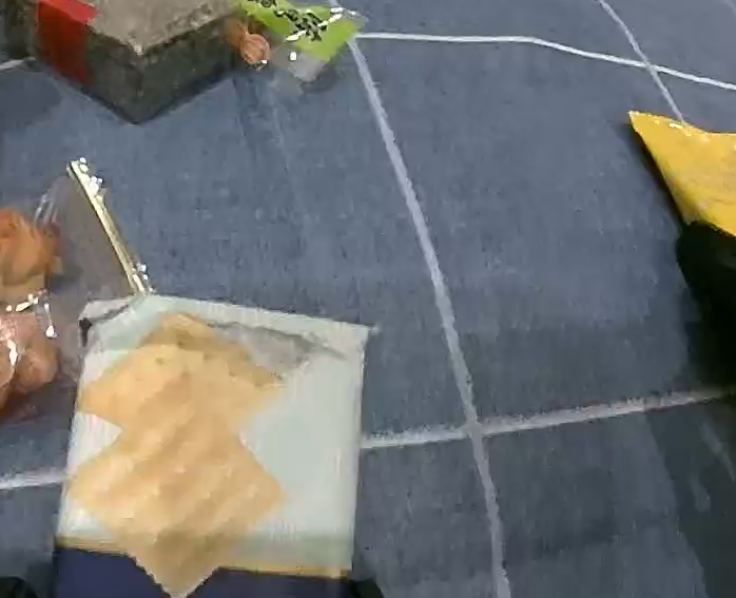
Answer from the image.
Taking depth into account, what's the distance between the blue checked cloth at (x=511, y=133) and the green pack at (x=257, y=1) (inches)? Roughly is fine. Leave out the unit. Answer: 3
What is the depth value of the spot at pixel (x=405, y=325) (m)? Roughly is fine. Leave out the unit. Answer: 0.15
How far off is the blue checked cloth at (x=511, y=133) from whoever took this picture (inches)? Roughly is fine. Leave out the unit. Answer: 7
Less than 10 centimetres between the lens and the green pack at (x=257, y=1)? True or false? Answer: False.
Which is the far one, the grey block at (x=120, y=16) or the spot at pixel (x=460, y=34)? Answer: spot at pixel (x=460, y=34)
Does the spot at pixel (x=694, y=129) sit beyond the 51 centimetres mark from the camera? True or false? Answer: False.
